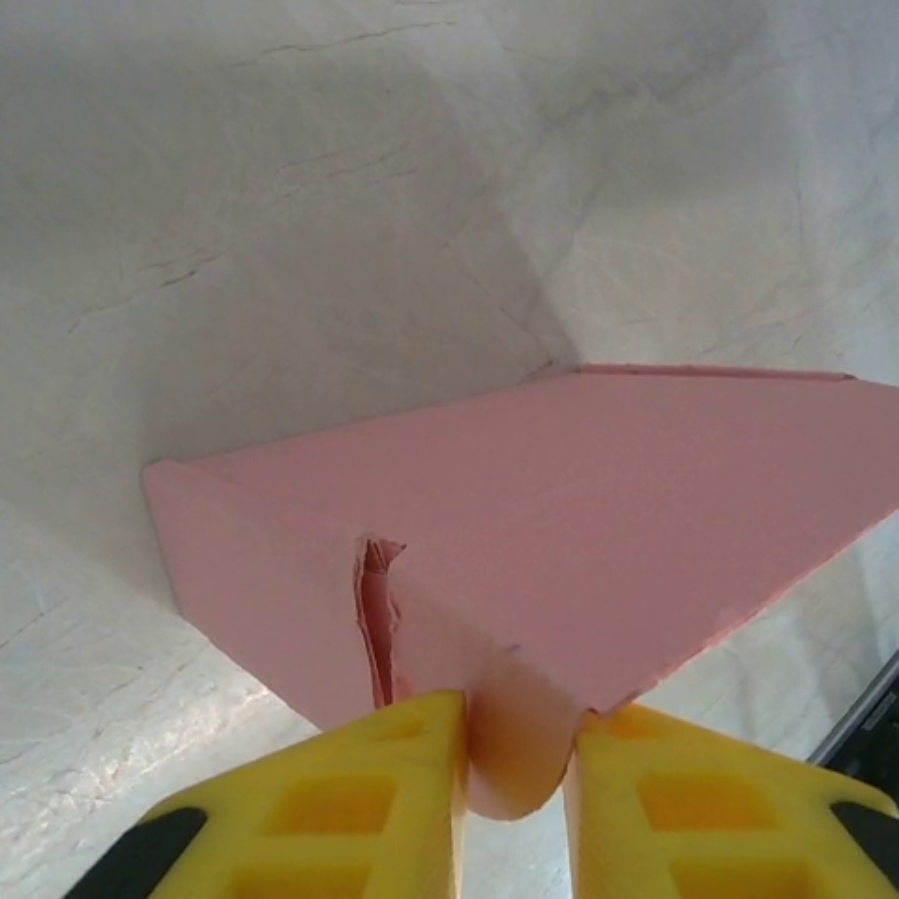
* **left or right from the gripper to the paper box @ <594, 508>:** right
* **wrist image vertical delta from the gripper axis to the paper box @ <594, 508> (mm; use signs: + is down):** -8
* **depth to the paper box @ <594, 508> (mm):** 127
